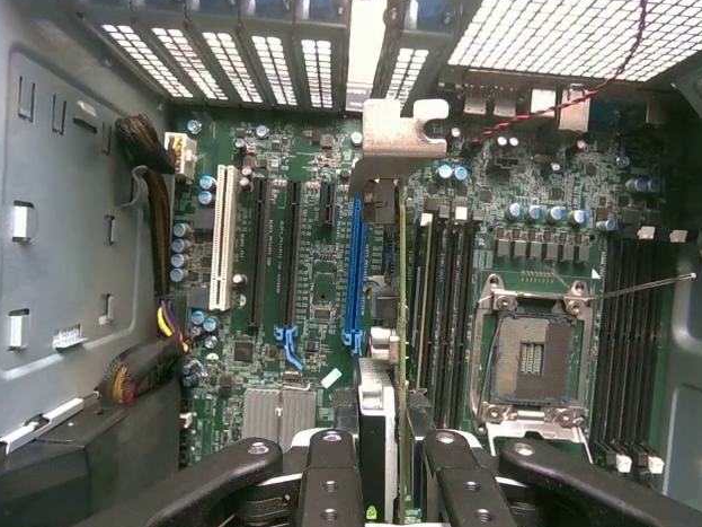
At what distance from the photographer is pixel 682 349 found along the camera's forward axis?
277 mm

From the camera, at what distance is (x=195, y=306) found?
27.1cm

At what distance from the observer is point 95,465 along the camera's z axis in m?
0.167

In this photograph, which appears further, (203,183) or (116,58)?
(203,183)

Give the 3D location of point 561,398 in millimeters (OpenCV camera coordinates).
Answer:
(135, 87, 280)

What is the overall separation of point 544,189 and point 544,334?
0.092 metres

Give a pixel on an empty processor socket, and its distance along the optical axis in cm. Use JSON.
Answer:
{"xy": [533, 360], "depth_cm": 28.0}

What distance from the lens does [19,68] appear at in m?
0.151

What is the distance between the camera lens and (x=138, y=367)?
209 mm

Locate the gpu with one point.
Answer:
(383, 366)

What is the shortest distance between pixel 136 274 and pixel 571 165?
27.1 centimetres

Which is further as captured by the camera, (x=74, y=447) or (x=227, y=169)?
(x=227, y=169)

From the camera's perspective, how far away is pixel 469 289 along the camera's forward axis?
0.277 m

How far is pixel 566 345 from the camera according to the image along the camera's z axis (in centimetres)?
28.0

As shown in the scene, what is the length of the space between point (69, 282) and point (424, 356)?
7.64 inches

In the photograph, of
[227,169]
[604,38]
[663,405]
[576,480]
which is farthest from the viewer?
[663,405]

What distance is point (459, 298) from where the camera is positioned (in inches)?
10.91

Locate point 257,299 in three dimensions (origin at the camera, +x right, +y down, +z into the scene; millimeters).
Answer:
(-57, 22, 273)

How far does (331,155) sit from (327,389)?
0.146m
